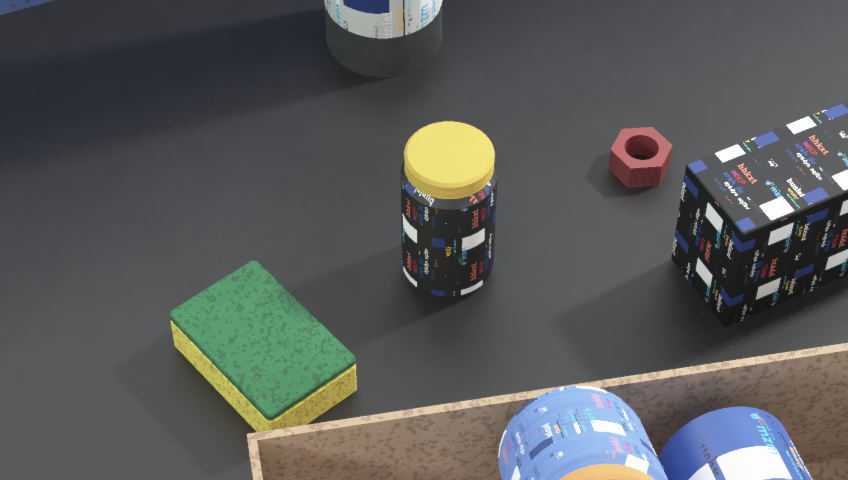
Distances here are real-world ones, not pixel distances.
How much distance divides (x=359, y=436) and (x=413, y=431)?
3.1 centimetres

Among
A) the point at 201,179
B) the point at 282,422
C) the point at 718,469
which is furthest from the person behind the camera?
the point at 201,179

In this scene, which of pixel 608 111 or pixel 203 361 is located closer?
pixel 203 361

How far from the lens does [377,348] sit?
47.30 inches

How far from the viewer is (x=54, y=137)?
1.325 m

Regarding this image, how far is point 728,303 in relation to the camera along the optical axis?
119.3cm

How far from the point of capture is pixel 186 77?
136.5cm

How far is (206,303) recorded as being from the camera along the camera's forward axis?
3.875 feet

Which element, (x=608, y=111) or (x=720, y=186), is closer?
(x=720, y=186)

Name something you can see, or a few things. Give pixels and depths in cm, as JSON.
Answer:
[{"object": "nut", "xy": [644, 146], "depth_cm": 130.7}]

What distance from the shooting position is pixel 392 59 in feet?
4.436

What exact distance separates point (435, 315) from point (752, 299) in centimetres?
21.0

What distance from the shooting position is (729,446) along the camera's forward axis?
1009 mm

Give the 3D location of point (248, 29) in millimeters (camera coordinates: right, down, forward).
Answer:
(-135, -161, 1399)

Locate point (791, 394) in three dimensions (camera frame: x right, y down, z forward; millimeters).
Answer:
(217, 91, 1075)

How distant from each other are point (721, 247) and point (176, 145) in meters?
0.405

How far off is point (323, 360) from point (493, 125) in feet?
0.877

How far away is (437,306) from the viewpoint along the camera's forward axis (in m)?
1.224
